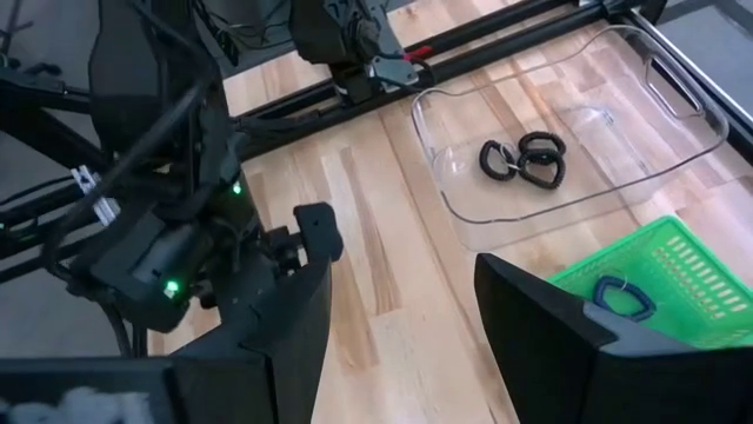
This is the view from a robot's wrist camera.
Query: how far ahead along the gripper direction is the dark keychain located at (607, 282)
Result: 24.1 centimeters
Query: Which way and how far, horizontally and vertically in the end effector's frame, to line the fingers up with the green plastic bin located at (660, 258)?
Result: 27.6 centimeters to the right and 12.3 centimeters down
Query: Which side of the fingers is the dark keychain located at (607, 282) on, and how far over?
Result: 22.6 centimeters to the right
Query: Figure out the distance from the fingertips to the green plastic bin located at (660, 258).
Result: 38.9 centimeters
